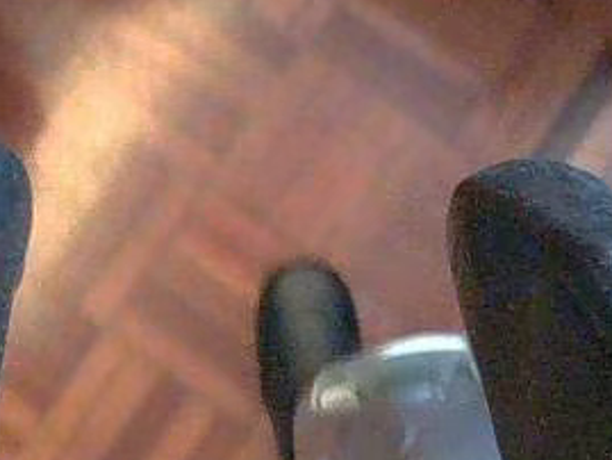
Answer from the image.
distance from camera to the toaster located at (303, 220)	Can't see any toaster.
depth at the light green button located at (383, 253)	Not in the image.
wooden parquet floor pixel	(349, 30)
